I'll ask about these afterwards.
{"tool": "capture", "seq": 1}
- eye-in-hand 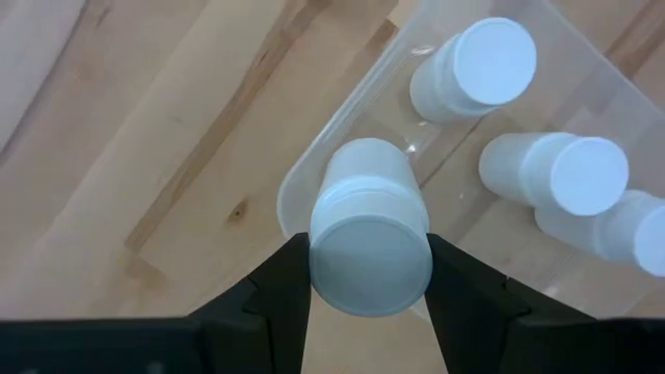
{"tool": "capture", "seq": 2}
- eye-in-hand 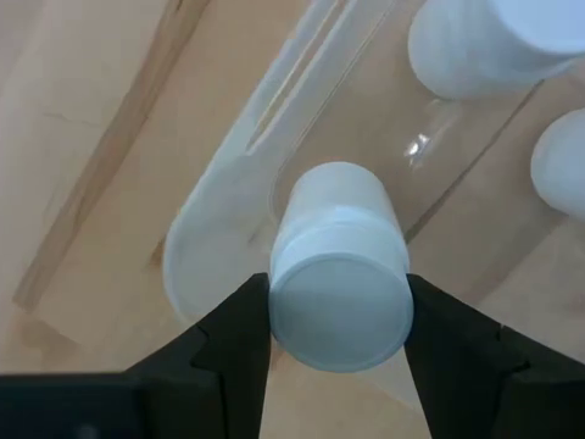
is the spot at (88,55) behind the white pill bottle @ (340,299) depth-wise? Yes
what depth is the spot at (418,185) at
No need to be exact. Around 177 mm
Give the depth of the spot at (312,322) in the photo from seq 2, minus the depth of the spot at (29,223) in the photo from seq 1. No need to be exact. -138 mm
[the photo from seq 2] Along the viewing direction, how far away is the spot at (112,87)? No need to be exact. Around 174 mm
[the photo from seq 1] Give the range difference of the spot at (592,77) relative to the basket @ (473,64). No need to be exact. Around 75 mm
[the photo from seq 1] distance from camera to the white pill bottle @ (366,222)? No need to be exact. Around 89 mm
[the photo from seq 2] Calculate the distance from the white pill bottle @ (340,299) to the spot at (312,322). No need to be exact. Around 9 mm
